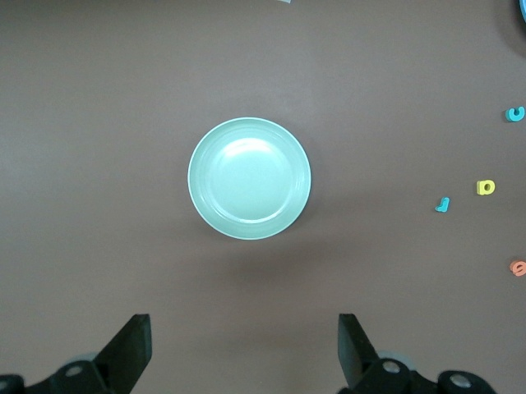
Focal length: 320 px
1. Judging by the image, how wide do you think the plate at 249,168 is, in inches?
7.7
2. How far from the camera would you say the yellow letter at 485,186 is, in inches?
20.9
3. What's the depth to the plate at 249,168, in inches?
20.6
